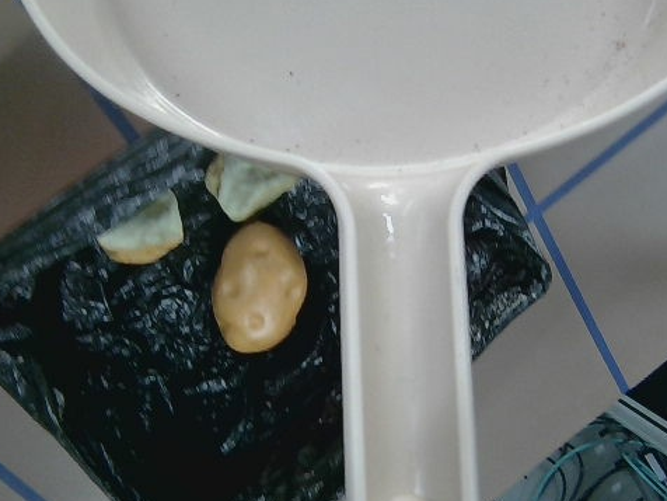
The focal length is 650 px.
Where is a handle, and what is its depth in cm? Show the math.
Position in the image: (407, 341)
Opposite edges: (345, 415), (473, 412)
Size in pixels = √((473 − 345)² + (415 − 412)²) = 128 px
Real size ≈ 2.9 cm
Depth = focal length × real size ÷ size in pixels = 650 × 2.9 ÷ 128 = 14.7 cm
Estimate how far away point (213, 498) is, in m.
0.47
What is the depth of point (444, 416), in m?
0.15
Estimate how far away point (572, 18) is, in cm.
21.5
